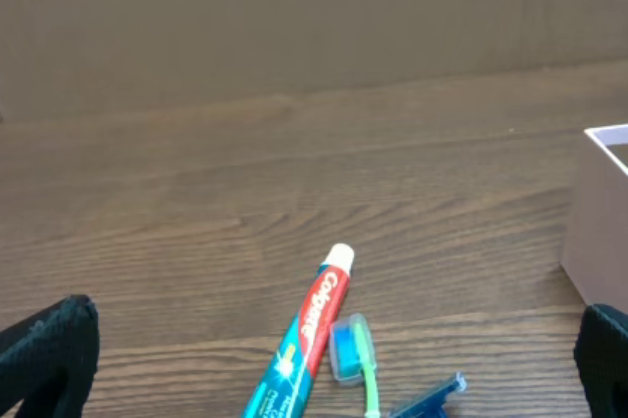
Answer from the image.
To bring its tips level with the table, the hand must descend 0.17 m.
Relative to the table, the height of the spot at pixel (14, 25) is 0.12 m.
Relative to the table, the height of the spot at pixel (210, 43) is 0.07 m.
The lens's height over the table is 0.24 m.
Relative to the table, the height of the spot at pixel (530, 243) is 0.00 m.
